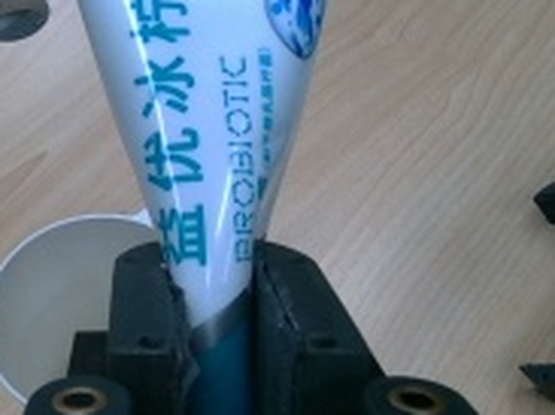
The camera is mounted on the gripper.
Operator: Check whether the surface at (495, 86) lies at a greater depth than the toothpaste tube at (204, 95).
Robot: yes
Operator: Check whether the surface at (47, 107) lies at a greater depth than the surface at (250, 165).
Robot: yes
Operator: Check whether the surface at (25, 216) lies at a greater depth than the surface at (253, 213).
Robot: yes
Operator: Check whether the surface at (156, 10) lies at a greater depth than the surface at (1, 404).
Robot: no
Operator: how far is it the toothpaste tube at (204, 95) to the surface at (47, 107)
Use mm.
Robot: 317 mm
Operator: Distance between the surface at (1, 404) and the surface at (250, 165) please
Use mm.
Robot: 243 mm
